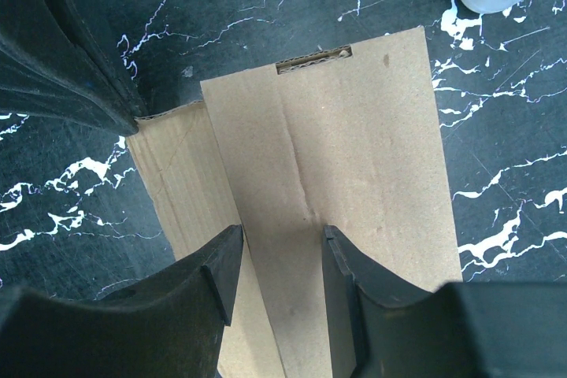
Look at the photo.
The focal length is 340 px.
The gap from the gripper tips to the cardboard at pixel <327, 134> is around 4.7 centimeters.
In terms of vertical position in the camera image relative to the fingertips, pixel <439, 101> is further up.
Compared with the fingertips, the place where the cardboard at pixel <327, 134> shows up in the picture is higher.
